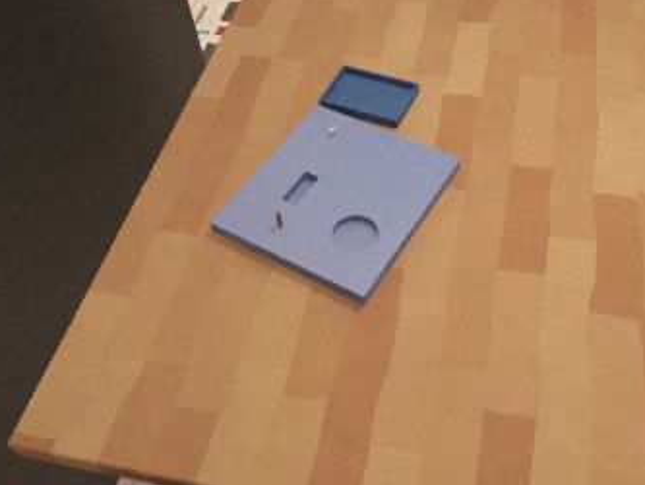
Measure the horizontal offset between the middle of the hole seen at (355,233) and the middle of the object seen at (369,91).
0.214 meters
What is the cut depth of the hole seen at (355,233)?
0.009 meters
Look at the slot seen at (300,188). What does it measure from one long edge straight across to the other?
0.018 meters
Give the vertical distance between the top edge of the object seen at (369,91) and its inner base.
0.009 meters
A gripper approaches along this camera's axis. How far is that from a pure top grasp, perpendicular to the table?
38 deg
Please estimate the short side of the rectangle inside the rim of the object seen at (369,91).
0.063 meters
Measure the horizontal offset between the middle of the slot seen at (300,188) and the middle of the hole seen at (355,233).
0.085 meters
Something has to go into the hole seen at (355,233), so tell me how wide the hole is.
0.046 meters
